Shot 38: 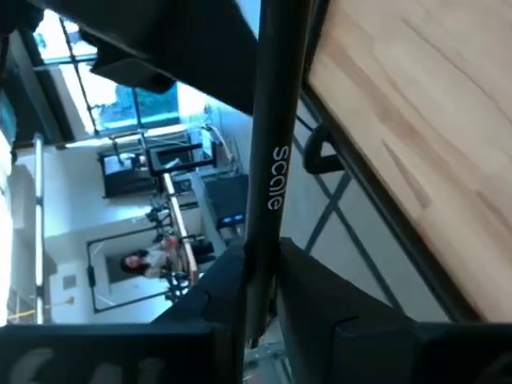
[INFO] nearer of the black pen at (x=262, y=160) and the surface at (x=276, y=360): The black pen at (x=262, y=160)
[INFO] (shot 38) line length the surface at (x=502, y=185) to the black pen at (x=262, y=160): 0.33 m
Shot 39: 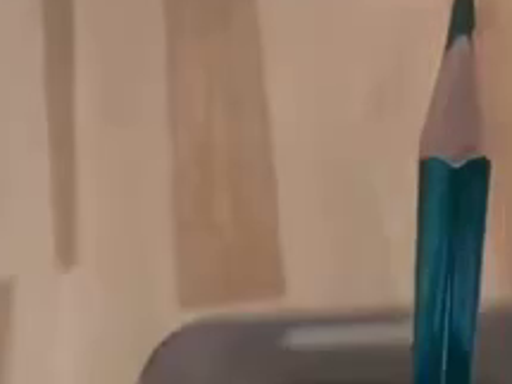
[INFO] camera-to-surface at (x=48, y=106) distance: 0.38 m
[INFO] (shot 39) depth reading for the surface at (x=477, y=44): 0.34 m
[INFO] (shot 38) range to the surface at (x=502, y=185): 0.33 m
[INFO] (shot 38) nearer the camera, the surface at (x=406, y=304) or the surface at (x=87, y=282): The surface at (x=406, y=304)
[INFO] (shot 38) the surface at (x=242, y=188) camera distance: 3.62 m
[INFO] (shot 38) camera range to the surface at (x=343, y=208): 2.15 m
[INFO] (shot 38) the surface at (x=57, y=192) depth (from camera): 4.00 m
